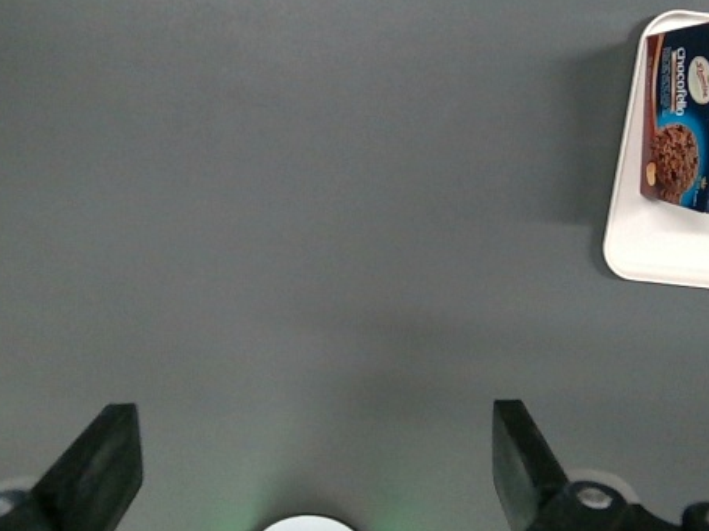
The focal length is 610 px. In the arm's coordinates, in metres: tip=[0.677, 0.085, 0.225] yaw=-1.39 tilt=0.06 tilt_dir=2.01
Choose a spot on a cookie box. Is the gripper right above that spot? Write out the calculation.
Cookie box: at (706, 117)
Spot straight below the gripper: (366, 185)
Gap right in the picture ~ 0.256 m
Gap up in the picture ~ 0.064 m
Picture right, in the arm's axes = (cos(yaw), sin(yaw)) = (cos(-1.39), sin(-1.39)) = (0.180, -0.984)
Picture up, in the arm's axes = (-sin(yaw), cos(yaw)) = (0.984, 0.180)
Move = gap right * picture right + gap up * picture up = 0.256 * (0.180, -0.984) + 0.064 * (0.984, 0.180) = (0.109, -0.240) m
New position = tip + move = (0.677, 0.085) + (0.109, -0.240) = (0.786, -0.155) m
Length of the move = sqrt(0.109**2 + (-0.240)**2) = 0.264 m
Lined up (within 0.02 m)? 0.264 >= 0.02, so no
